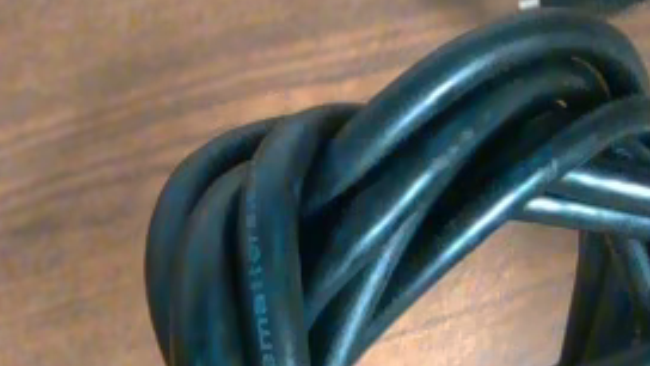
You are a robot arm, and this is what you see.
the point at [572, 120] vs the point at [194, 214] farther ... the point at [572, 120]
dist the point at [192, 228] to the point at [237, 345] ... 14 mm
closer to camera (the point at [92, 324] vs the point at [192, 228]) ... the point at [192, 228]
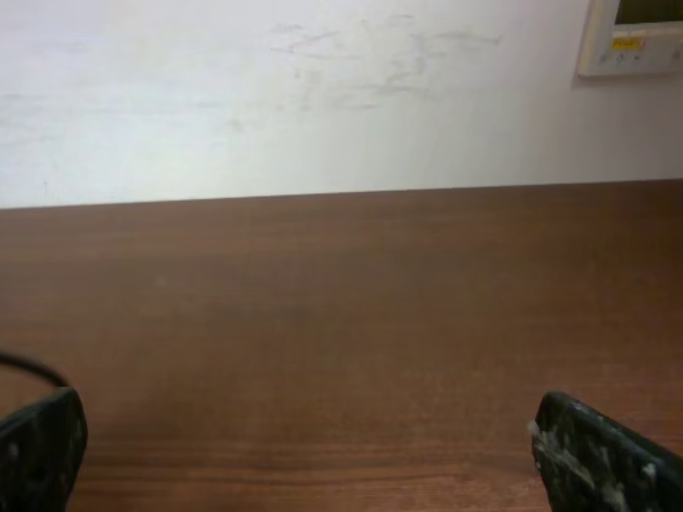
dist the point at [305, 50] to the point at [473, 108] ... 217 mm
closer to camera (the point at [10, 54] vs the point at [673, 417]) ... the point at [673, 417]
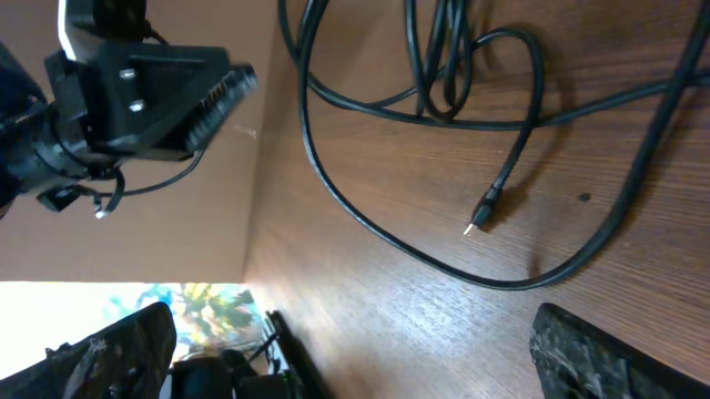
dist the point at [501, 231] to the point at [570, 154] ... 61 mm
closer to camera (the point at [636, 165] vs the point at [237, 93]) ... the point at [636, 165]
